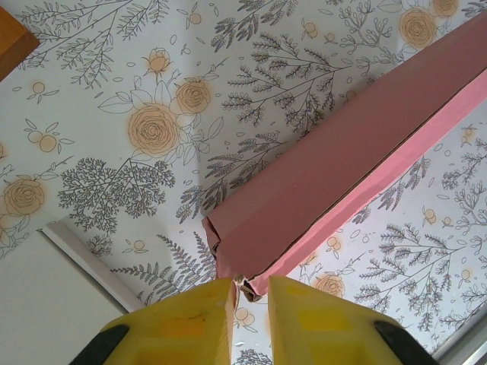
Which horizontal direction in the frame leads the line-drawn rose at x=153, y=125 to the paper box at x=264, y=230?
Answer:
Right
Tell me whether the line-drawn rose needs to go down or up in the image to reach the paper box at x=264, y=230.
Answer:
Down
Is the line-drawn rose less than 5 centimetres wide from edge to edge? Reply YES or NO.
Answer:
YES
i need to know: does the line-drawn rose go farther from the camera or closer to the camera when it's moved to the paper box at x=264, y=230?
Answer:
Closer
